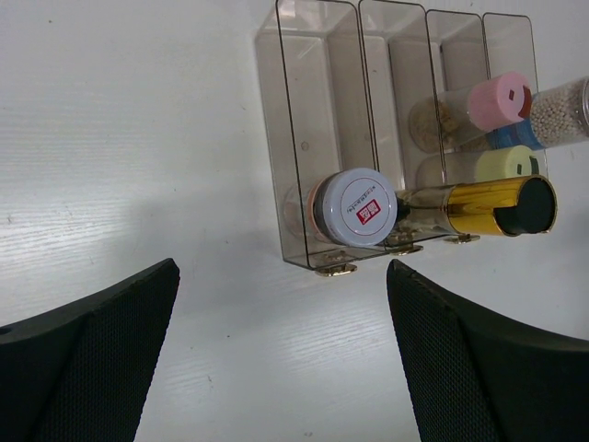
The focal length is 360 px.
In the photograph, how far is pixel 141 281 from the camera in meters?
0.12

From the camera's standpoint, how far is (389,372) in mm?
402

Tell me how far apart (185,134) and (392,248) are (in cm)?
22.2

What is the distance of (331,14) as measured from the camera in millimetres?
356

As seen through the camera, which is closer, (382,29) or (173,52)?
(173,52)

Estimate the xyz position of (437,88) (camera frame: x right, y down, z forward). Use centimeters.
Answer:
(17.2, -16.3, 43.3)

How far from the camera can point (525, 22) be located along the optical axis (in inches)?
17.13

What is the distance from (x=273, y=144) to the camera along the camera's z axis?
0.35 m

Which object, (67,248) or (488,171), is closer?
(67,248)

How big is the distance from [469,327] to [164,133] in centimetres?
29.6

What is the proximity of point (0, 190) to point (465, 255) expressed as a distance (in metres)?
0.47

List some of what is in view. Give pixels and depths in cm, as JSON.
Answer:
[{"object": "pink-white lid", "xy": [356, 206], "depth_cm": 27.4}]

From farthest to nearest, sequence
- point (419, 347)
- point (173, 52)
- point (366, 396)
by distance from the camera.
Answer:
1. point (366, 396)
2. point (173, 52)
3. point (419, 347)

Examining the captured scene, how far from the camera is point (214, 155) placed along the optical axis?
12.96 inches

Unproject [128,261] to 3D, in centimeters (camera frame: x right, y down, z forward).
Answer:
(-13.9, 3.1, 30.0)

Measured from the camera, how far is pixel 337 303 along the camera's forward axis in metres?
0.38

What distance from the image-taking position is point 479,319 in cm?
8.4

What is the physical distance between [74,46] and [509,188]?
0.34m
